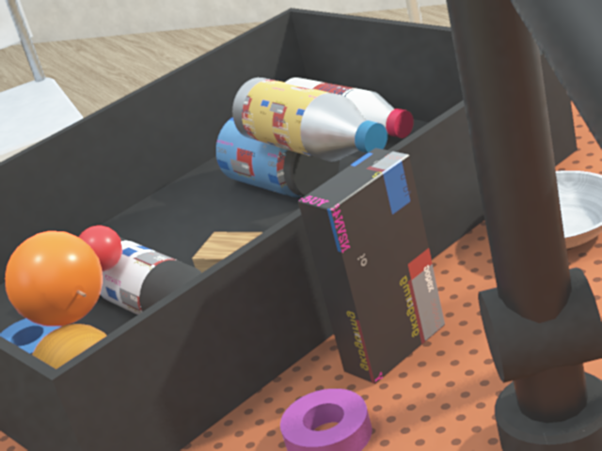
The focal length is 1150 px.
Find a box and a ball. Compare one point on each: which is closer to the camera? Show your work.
Box: pixel (373, 263), depth ≈ 87.9 cm
Ball: pixel (103, 245), depth ≈ 103.2 cm
Compare the depths: 87.9 < 103.2
Closer to the camera: box
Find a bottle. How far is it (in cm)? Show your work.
Position in the image: (304, 120)
Opposite edges: (302, 153), (317, 90)
Span in the image = √((317 − 302)² + (153 − 90)²) = 65 px
Physical span ≈ 6.2 cm
Distance = focal length × physical span / span in the image = 1150 × 6.2 / 65 = 109.7 cm
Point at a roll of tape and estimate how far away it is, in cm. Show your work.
Position in the image: (323, 412)
Opposite edges: (281, 419), (369, 419)
Span in the image = 369 − 281 = 88 px
Physical span ≈ 6.8 cm
Distance = focal length × physical span / span in the image = 1150 × 6.8 / 88 = 88.9 cm
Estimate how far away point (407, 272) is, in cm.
91.0
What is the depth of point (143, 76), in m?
4.208
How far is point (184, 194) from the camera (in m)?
1.288
